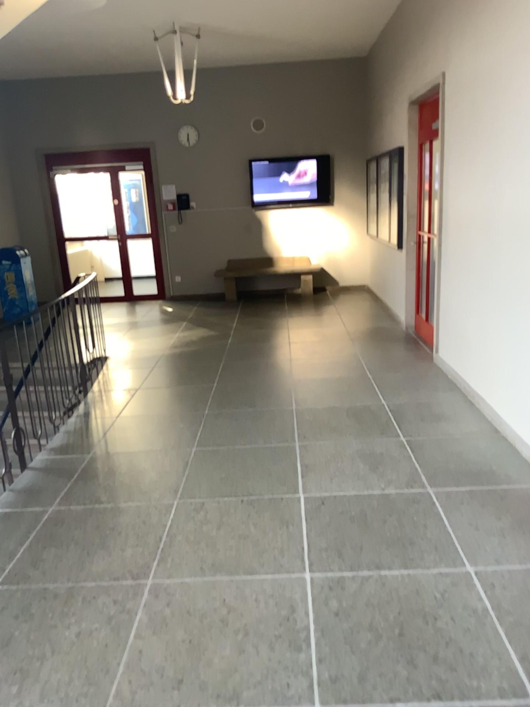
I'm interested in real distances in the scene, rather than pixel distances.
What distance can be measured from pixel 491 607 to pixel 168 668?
1.24 m

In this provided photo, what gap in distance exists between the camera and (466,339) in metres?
4.45

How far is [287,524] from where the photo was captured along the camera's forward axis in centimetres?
292

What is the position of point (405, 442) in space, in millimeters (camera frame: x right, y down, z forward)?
(902, 584, 3770)

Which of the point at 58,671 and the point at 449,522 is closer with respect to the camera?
the point at 58,671

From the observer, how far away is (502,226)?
368 centimetres

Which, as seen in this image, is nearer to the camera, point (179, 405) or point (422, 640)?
point (422, 640)

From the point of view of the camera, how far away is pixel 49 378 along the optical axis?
483 centimetres

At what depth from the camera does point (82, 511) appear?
316 cm

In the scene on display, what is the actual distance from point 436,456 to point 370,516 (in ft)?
2.68

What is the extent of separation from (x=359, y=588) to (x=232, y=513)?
0.85m

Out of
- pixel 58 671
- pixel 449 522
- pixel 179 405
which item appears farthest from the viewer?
pixel 179 405

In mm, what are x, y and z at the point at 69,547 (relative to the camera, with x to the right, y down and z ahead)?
(-959, 950, 2840)

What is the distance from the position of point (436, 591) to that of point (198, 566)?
3.37 feet

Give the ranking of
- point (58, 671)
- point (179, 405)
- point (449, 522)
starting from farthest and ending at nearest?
point (179, 405), point (449, 522), point (58, 671)

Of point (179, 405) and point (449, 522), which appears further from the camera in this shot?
point (179, 405)

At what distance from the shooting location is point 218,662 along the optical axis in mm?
2078

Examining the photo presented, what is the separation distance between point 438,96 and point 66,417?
3928 mm

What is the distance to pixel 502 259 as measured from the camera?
3.72 m

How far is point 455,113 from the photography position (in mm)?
4438

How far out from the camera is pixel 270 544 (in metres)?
2.76

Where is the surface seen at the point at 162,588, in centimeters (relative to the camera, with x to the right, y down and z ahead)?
(-44, 101, 249)

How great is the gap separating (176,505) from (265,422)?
4.01 ft
